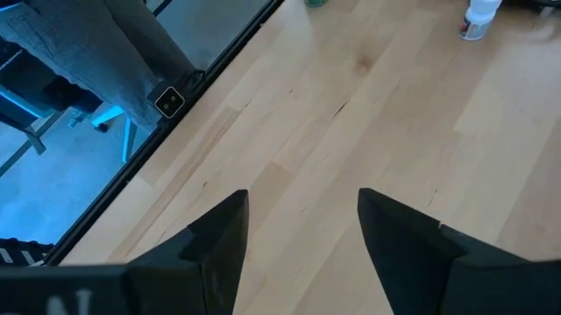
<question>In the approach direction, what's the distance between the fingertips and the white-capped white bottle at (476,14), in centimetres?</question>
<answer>33.8 cm forward.</answer>
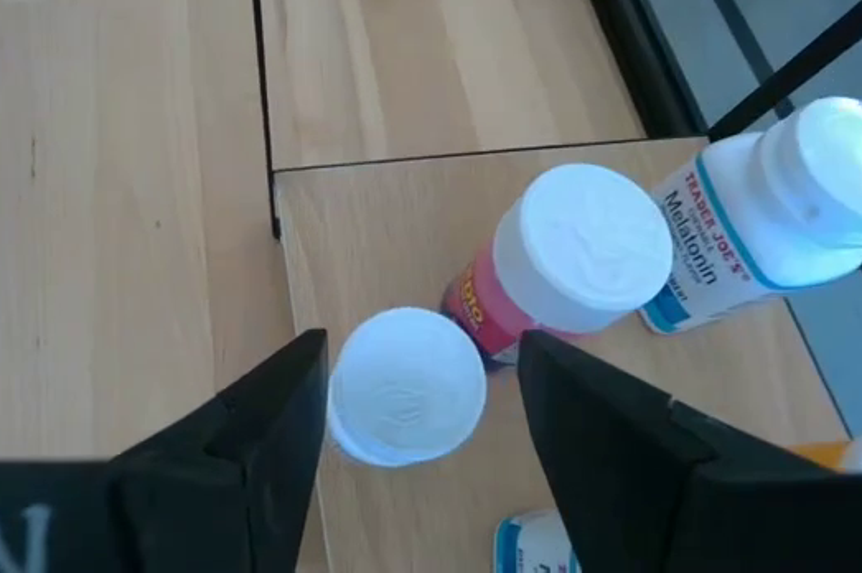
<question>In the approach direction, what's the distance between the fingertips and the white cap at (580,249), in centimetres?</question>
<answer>1.8 cm forward.</answer>
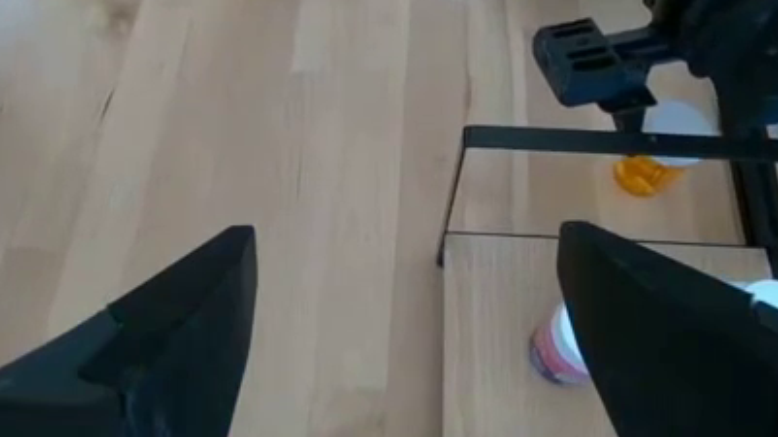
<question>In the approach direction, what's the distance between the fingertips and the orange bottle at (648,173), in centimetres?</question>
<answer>31.3 cm forward.</answer>
